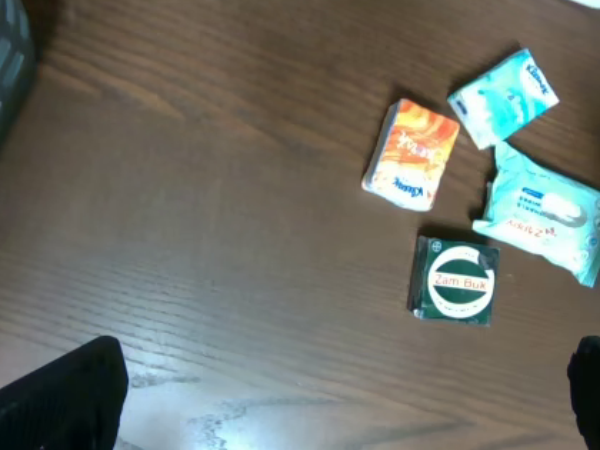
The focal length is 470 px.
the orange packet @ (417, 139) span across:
2.2 inches.
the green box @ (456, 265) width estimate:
2.6 inches.
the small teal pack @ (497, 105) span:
3.0 inches.
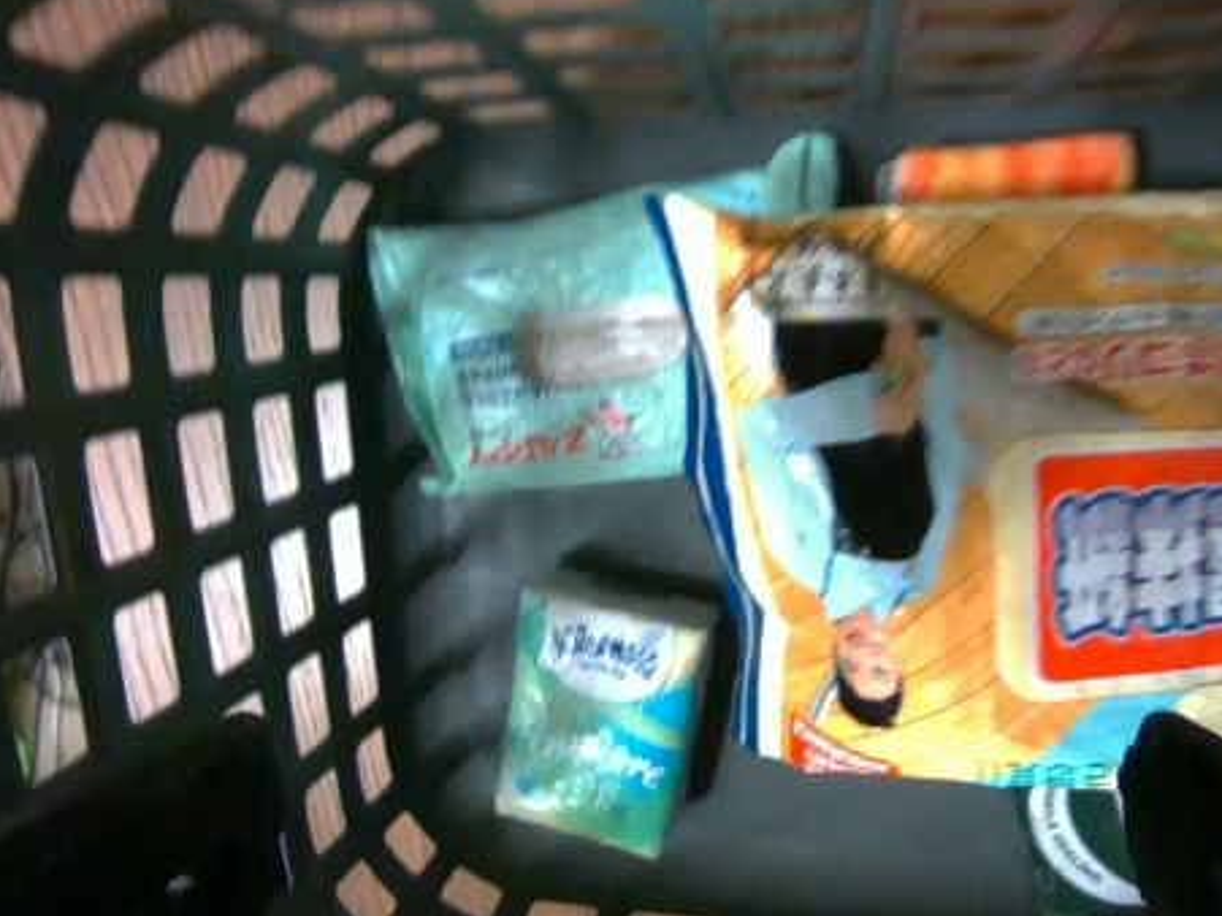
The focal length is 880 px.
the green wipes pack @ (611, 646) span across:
2.0 inches.
